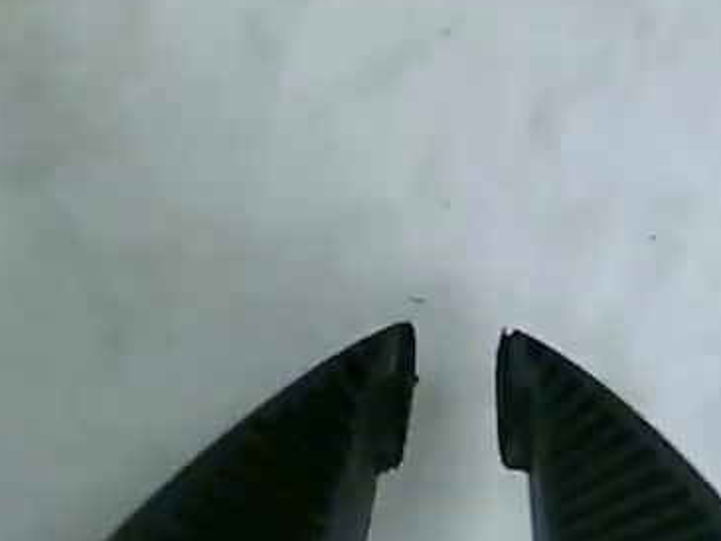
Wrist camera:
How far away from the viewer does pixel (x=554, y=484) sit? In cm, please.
Approximately 10.1 centimeters
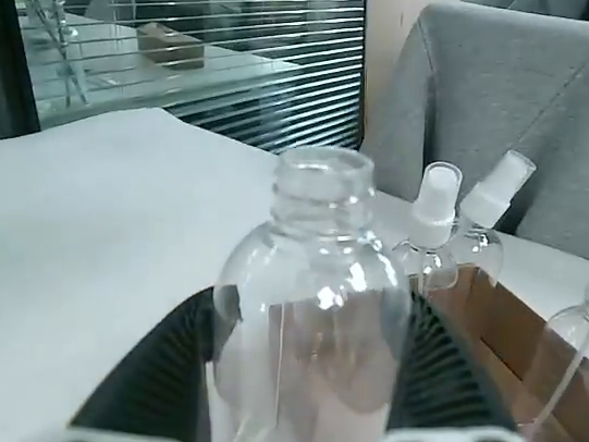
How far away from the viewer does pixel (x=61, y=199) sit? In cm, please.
Approximately 56.2 centimeters
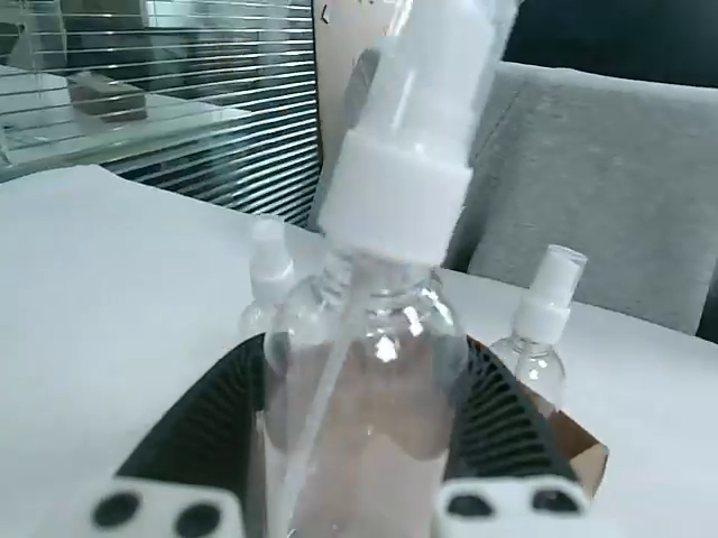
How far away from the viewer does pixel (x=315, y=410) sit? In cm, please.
Approximately 10.2 centimeters
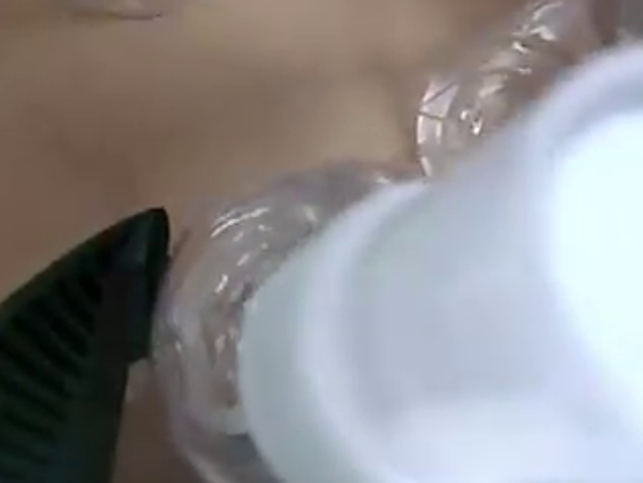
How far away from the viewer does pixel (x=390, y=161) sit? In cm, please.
Approximately 19.6 centimeters
